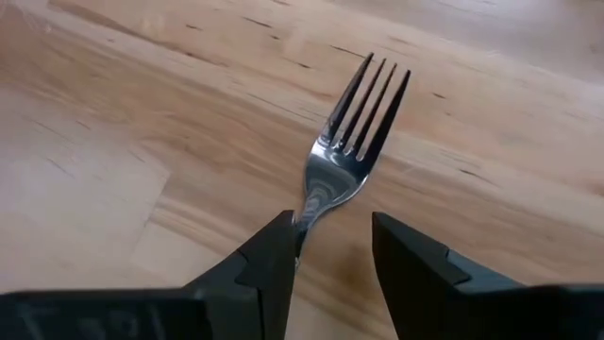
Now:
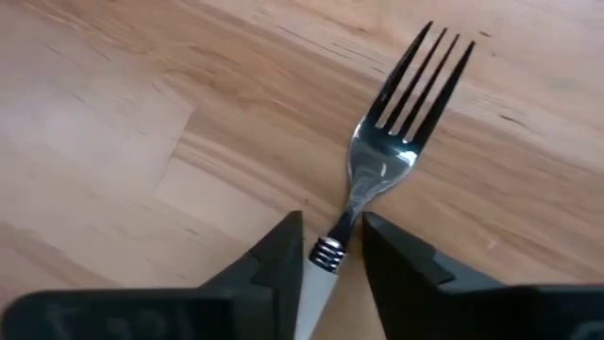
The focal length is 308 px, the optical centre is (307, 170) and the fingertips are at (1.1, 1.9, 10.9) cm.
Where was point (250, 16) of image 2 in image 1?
[224, 86]
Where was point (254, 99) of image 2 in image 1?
[228, 163]
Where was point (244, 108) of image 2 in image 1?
[220, 172]
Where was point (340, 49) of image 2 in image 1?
[307, 113]
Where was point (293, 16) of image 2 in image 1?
[263, 85]
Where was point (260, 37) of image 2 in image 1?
[234, 104]
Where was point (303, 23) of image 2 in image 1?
[273, 90]
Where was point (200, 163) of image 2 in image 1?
[176, 227]
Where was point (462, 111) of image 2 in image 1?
[426, 167]
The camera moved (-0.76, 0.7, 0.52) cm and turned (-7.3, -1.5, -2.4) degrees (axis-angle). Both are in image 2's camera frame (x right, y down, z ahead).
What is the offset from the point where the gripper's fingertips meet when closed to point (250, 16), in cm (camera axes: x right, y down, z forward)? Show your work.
In image 1: (224, 86)
Lens distortion: small
Corrected for the turn = (224, 86) rotated by (7.3, 1.5, 2.4) degrees = (234, 39)
Disparity in y = 39 - 16 = 23 px
Pixels from centre = 39 - 170 = -131 px
Depth = (focal length * move down - pixels from centre * move ahead) / disparity = (308 * 0.7 - (-131) * 0.52) / 23 = (215.6 - (-68.12)) / 23 = 283.72 / 23 = 12.3 cm
Right of the camera = (x - centre x) * depth / focal length = (250 - 307) * 12.3 / 308 = -2.3 cm
Down from the camera = (y - centre y) * depth / focal length = (16 - 170) * 12.3 / 308 = -6.2 cm
From the fingertips = (right, down, depth) - fingertips = (-2.3, -6.2, 12.3) - (1.1, 1.9, 10.9) = (-3.4, -8.1, 1.4) cm
If I closed now, would that point be between the fingertips? no
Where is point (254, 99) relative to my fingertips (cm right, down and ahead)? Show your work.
In image 1: (228, 163)
Lens distortion: small
Corrected for the turn = (228, 163) rotated by (7.3, 1.5, 2.4) degrees = (237, 120)
Disparity in y = 120 - 99 = 21 px
Pixels from centre = 120 - 170 = -50 px
Depth = (focal length * move down - pixels from centre * move ahead) / disparity = (308 * 0.7 - (-50) * 0.52) / 21 = (215.6 - (-26)) / 21 = 241.6 / 21 = 11.5 cm
Right of the camera = (x - centre x) * depth / focal length = (254 - 307) * 11.5 / 308 = -2.0 cm
Down from the camera = (y - centre y) * depth / focal length = (99 - 170) * 11.5 / 308 = -2.7 cm
From the fingertips = (right, down, depth) - fingertips = (-2.0, -2.7, 11.5) - (1.1, 1.9, 10.9) = (-3.1, -4.6, 0.6) cm
If I closed now, would that point be between the fingertips? no
